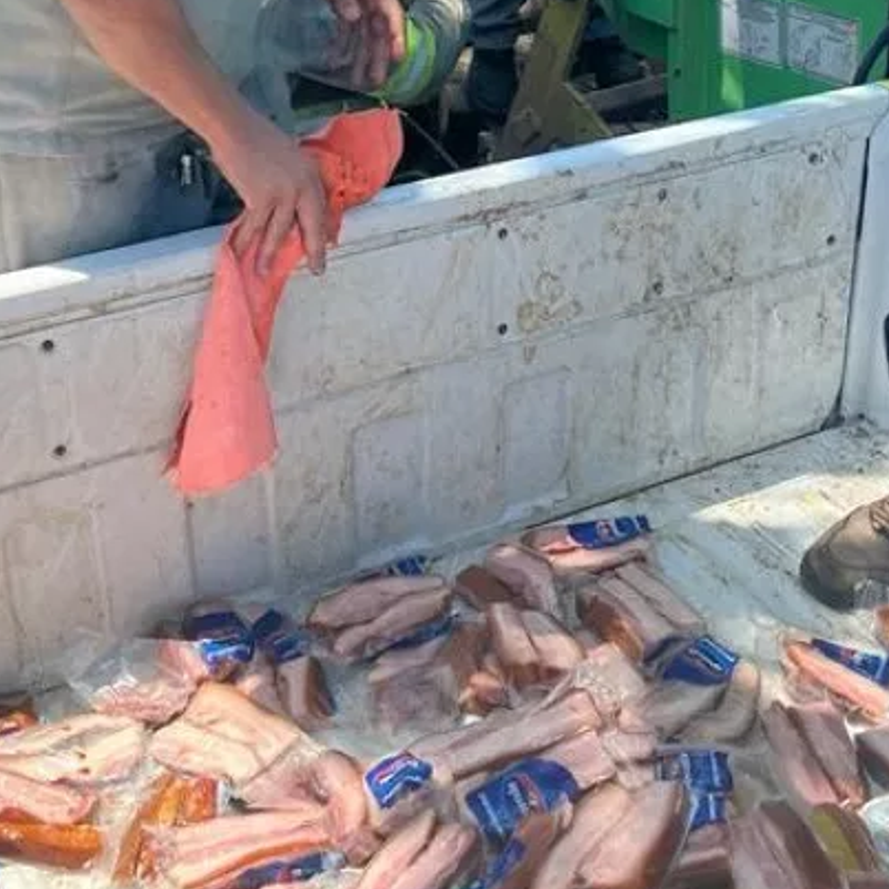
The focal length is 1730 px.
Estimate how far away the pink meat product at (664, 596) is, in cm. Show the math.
Edges: (623, 565), (703, 631)
Real size ≈ 17.6 cm
Size in pixels = sqrt((703 - 623)^2 + (631 - 565)^2) = 104 px
Distance = focal length * real size / size in pixels = 1730 * 17.6 / 104 = 292.8 cm
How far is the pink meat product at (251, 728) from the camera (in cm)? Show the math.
Edges: (192, 694), (292, 749)
Real size ≈ 17.4 cm
Size in pixels = sqrt((292 - 192)^2 + (749 - 694)^2) = 114 px
Distance = focal length * real size / size in pixels = 1730 * 17.4 / 114 = 264.1 cm
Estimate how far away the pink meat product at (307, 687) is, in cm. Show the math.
Edges: (296, 656), (313, 728)
Real size ≈ 11.7 cm
Size in pixels = sqrt((313 - 296)^2 + (728 - 656)^2) = 74 px
Distance = focal length * real size / size in pixels = 1730 * 11.7 / 74 = 273.5 cm
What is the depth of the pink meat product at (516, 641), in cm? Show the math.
Edges: (495, 602), (528, 687)
Real size ≈ 14.7 cm
Size in pixels = sqrt((528 - 495)^2 + (687 - 602)^2) = 91 px
Distance = focal length * real size / size in pixels = 1730 * 14.7 / 91 = 279.5 cm
